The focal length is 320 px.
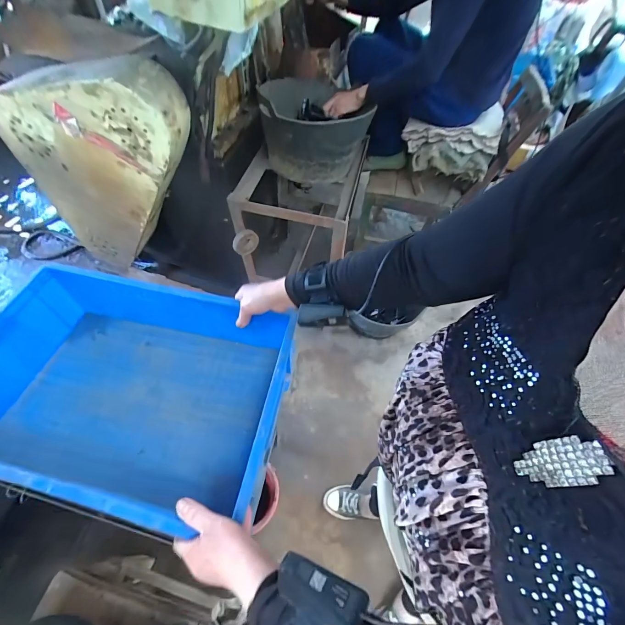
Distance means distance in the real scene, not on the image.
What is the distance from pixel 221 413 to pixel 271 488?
51.7cm

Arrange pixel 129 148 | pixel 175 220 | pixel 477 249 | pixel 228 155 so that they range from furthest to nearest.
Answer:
pixel 175 220 → pixel 228 155 → pixel 129 148 → pixel 477 249

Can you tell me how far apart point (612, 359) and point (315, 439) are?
1136 millimetres

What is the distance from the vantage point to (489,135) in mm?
1156

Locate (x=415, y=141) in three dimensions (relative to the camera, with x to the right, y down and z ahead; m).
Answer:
(0.401, -0.667, 1.246)

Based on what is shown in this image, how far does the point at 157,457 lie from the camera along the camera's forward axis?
0.567 meters

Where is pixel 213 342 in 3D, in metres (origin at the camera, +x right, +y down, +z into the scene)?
(-0.209, 0.063, 0.676)

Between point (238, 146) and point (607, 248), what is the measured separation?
1.054 metres

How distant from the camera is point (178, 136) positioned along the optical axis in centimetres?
83.7

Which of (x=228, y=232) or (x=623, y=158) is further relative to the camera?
(x=228, y=232)

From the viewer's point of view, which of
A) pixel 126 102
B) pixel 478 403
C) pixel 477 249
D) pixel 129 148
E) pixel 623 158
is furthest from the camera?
pixel 129 148

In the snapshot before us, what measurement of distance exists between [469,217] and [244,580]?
0.408 metres

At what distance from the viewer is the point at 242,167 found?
110.1 cm

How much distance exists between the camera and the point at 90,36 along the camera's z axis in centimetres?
104.3

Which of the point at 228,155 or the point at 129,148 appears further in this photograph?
the point at 228,155

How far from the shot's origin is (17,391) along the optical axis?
58.9cm

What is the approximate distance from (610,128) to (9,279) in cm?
206.3

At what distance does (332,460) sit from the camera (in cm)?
115.4

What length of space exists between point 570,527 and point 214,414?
54.6cm

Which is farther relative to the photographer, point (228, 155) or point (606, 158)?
point (228, 155)

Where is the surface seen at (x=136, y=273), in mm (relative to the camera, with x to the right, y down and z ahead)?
(-826, -185, 1507)

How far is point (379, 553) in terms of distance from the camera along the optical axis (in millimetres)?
1022

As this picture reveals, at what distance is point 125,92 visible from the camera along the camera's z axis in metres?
0.748
